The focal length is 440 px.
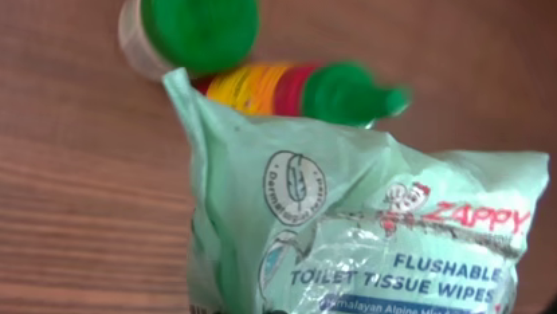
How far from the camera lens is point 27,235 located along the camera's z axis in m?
0.274

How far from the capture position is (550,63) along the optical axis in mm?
590

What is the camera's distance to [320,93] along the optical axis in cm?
25.4

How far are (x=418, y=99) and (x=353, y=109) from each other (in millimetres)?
240

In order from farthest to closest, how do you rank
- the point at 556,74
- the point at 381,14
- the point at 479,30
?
1. the point at 556,74
2. the point at 479,30
3. the point at 381,14

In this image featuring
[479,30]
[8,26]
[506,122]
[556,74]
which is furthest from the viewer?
[556,74]

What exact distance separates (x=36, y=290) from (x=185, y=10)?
0.681 feet

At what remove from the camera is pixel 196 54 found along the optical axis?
0.804ft

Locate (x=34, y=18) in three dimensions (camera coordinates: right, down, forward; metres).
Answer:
(-0.156, -0.088, 0.272)

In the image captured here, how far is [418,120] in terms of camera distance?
18.23 inches

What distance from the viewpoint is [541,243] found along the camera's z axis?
0.607 metres

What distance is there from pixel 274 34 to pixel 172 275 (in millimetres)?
212

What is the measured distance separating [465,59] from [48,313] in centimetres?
47.2

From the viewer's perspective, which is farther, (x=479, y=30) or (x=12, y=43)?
(x=479, y=30)

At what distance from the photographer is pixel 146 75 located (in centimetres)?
30.3

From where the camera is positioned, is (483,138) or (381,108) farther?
(483,138)

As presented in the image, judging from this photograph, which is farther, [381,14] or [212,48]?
[381,14]

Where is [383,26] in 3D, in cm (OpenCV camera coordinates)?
(10.0, -12.5, 43.1)

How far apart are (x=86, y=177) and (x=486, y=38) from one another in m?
0.455

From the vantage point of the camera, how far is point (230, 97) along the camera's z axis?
0.302 m

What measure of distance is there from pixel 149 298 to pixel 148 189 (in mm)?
84

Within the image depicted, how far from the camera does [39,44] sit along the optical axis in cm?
27.4

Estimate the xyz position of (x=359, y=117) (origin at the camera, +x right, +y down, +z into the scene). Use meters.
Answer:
(0.044, -0.022, 0.246)
